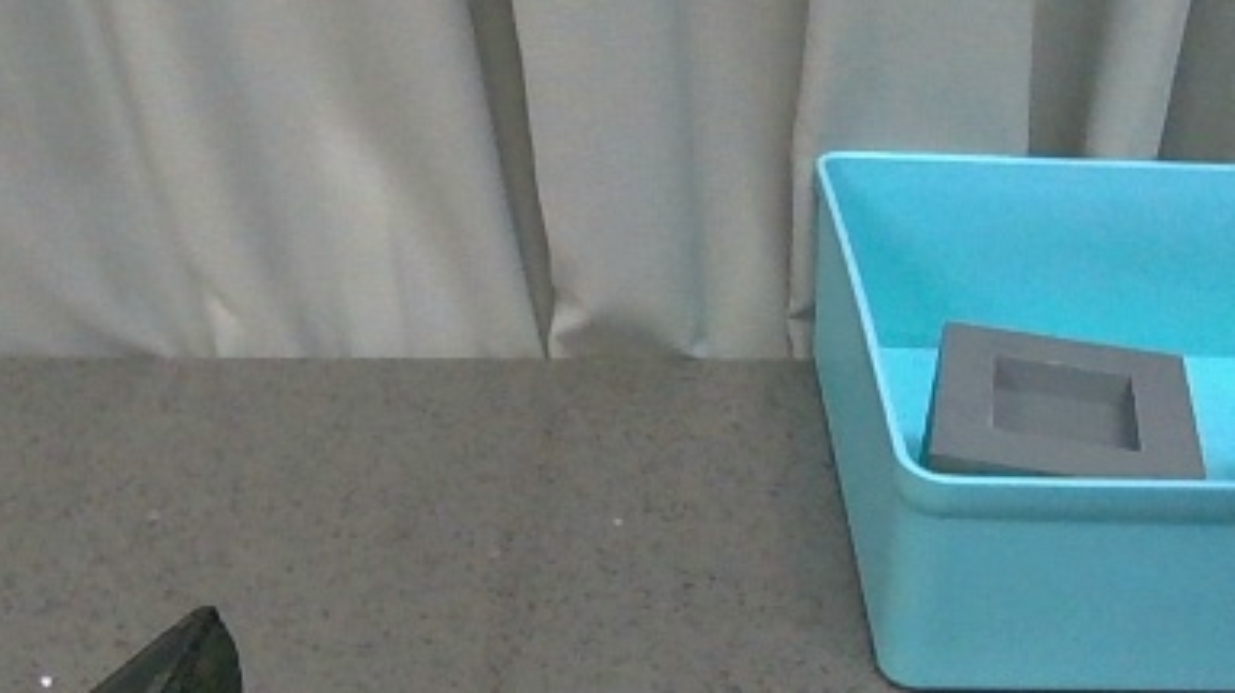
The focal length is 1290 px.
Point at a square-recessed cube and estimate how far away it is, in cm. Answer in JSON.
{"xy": [1023, 401], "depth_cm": 47.3}
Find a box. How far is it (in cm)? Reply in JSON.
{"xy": [975, 559], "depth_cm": 40.7}
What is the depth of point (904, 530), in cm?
41.0
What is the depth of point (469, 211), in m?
0.580
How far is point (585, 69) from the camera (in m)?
0.525
